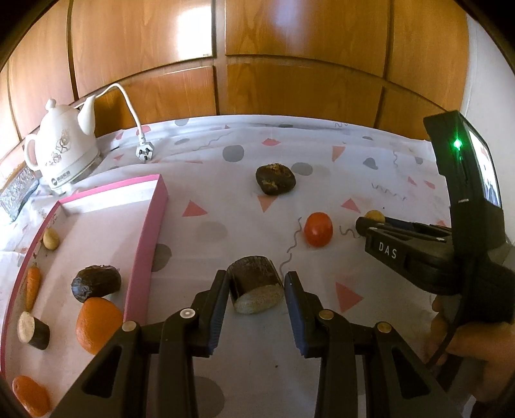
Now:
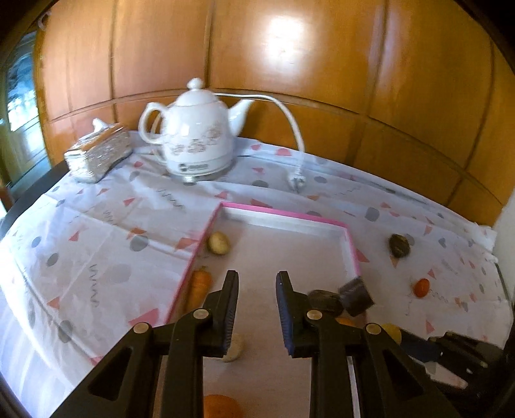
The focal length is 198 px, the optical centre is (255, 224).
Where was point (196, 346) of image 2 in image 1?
on the gripper
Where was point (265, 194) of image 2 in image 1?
[104, 177]
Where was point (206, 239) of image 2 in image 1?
[40, 239]
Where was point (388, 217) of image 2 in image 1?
[261, 150]
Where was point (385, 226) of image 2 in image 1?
[255, 162]
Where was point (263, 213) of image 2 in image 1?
[86, 197]
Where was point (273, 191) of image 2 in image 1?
[112, 171]
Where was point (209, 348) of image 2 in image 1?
on the gripper
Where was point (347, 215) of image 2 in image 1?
[191, 165]
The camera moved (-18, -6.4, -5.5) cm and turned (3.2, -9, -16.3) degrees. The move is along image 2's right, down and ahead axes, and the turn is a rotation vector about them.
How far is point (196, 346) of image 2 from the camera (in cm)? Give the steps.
In image 1: it moves with the camera, so can't triangulate
Depth: about 6.0 cm
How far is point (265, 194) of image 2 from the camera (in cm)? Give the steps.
In image 1: (104, 177)
Lens distortion: too large to triangulate
Depth: about 32.4 cm
